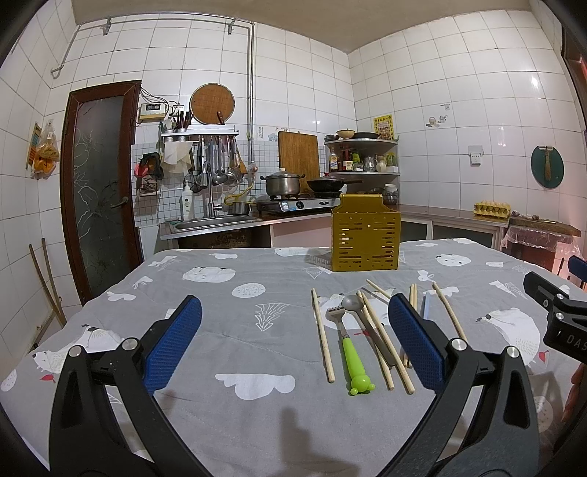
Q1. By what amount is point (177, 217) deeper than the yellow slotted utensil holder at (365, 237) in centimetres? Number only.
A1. 104

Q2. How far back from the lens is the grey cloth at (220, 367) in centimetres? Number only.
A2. 21

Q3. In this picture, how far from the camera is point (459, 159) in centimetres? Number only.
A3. 150

